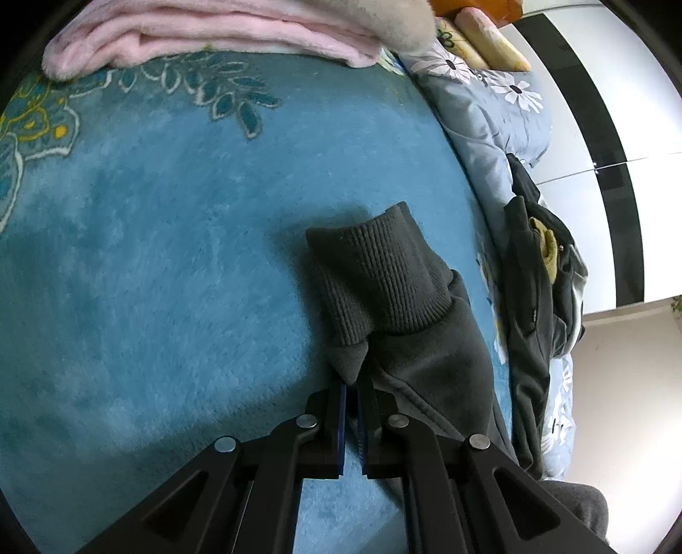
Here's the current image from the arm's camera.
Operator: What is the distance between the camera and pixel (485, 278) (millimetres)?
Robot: 299
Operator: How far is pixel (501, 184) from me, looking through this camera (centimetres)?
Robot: 32.3
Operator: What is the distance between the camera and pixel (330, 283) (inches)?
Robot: 4.5
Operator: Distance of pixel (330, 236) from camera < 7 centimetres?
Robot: No
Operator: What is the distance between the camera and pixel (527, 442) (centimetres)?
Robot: 32.2
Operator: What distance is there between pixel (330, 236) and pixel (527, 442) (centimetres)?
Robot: 48.8
